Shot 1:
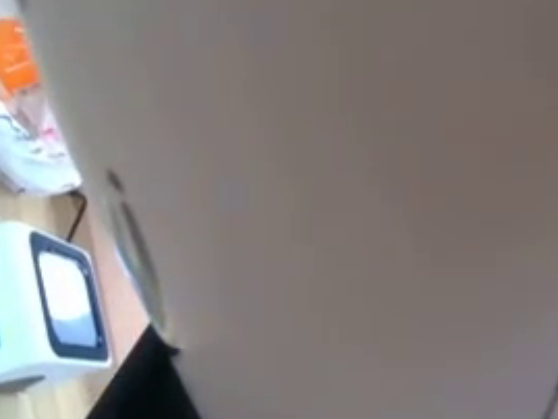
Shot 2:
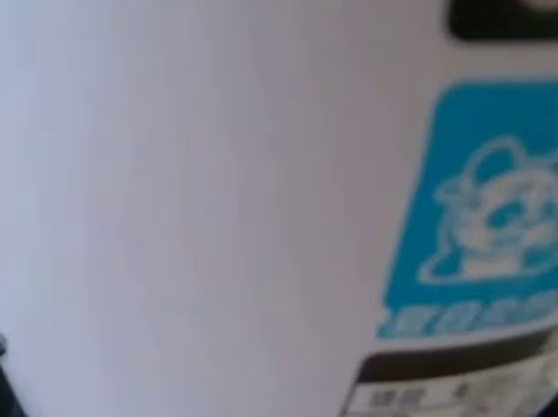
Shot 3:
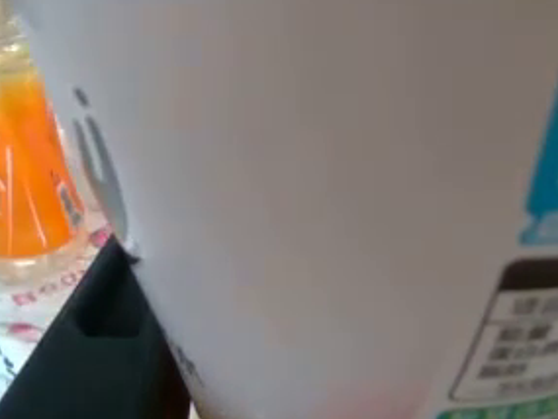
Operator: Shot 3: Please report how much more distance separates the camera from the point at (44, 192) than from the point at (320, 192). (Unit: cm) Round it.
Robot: roughly 37 centimeters
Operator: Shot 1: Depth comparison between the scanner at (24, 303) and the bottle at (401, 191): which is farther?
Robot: the scanner
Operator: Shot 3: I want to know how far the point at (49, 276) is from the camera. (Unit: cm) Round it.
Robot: roughly 44 centimeters
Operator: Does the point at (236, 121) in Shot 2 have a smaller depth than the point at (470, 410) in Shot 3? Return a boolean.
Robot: true
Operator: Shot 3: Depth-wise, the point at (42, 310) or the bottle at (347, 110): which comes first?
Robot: the bottle at (347, 110)
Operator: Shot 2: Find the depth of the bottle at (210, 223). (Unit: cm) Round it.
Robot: roughly 4 centimeters
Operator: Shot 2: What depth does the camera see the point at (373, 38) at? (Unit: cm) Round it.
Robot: roughly 4 centimeters
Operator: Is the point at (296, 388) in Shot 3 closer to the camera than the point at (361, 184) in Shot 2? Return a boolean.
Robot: false
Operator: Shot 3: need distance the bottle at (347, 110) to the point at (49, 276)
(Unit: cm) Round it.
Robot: roughly 43 centimeters
